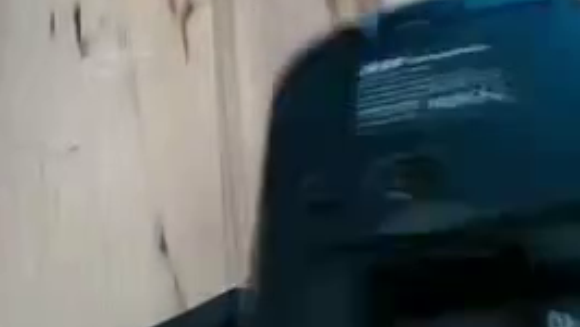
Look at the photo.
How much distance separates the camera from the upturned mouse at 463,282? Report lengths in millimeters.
80 millimeters.
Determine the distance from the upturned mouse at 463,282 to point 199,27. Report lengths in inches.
3.4 inches.
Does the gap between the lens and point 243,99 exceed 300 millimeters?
No.
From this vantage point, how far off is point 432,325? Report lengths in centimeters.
7.9 centimeters.
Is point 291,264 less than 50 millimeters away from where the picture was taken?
No.
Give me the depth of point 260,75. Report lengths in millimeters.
139 millimeters.
